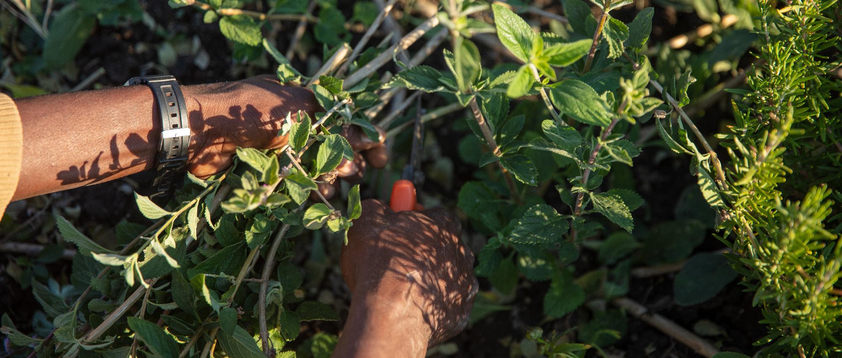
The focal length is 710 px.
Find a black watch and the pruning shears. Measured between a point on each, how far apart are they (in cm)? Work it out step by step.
Black watch: at (169, 129), depth ≈ 44.5 cm
Pruning shears: at (410, 172), depth ≈ 54.1 cm
Gap in the image plane ≈ 15.1 cm
Depth gap = 54.1 - 44.5 = 9.6 cm
Straight-line distance = sqrt(gap in the image plane^2 + depth gap^2) = sqrt(15.1^2 + 9.6^2) = 17.9 cm
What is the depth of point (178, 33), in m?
0.654
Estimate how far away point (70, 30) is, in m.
0.621
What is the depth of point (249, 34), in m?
0.533
